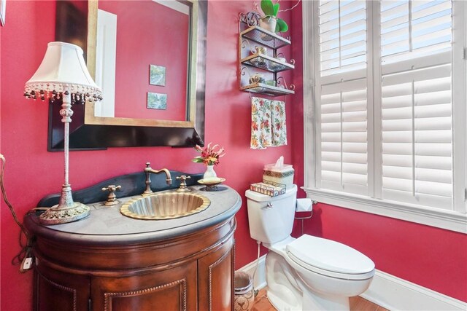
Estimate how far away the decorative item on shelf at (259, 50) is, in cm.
164.6
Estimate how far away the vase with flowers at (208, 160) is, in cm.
130.6
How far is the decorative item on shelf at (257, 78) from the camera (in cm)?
160.8
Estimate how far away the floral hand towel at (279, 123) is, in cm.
185.2
